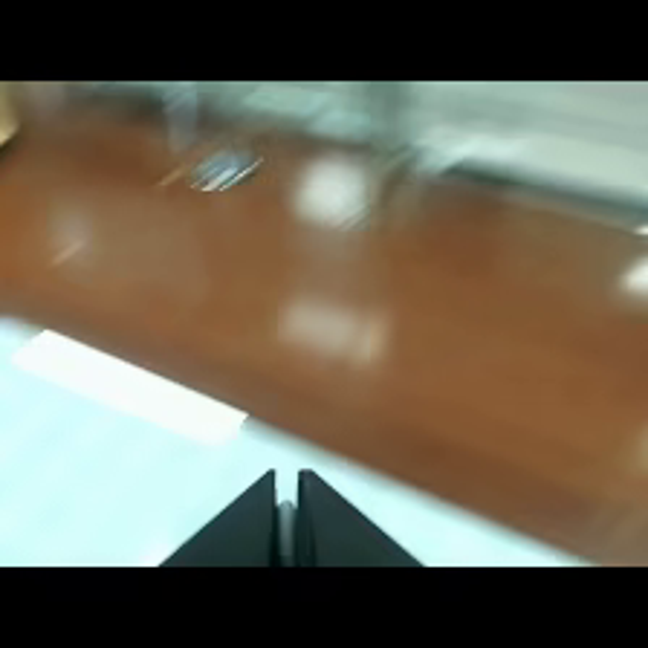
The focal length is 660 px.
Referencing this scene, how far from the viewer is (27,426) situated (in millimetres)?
877

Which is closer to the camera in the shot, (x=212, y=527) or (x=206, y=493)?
(x=212, y=527)

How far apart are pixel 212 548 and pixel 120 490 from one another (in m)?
0.701

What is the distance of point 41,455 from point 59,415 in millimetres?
66

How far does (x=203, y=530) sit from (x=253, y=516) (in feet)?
0.046

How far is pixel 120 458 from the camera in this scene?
83.8 cm

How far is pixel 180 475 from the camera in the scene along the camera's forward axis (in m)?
0.813

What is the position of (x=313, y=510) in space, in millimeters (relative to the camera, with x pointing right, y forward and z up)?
(8, 162, -37)

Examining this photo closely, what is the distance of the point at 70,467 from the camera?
830mm

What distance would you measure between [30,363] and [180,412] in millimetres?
248

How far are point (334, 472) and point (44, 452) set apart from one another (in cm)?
36.9

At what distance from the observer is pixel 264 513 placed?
159 mm

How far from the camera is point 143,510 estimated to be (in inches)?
30.80

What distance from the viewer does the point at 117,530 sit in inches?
30.18

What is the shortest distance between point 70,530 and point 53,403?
20.5cm

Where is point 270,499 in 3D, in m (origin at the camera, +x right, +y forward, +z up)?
(-0.003, 0.169, -0.035)

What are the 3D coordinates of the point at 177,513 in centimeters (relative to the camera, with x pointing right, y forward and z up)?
(-12.1, 77.6, -18.0)

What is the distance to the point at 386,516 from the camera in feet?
2.493

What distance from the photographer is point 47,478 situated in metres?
0.819
